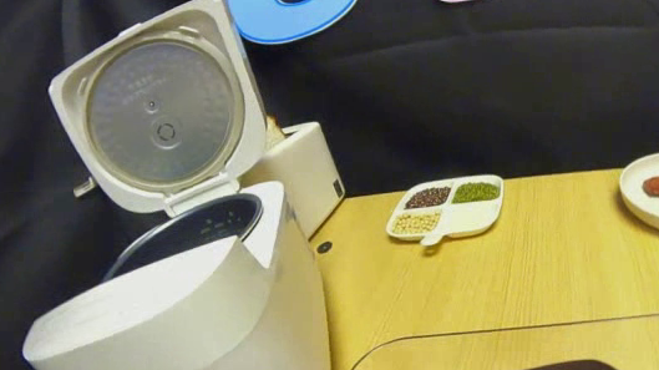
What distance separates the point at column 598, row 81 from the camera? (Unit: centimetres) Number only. 51.1
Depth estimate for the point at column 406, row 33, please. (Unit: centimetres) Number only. 61.1
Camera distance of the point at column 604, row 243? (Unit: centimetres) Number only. 34.0
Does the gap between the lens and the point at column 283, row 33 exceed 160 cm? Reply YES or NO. NO
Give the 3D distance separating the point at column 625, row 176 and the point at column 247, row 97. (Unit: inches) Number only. 18.3
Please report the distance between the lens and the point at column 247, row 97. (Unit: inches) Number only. 15.4
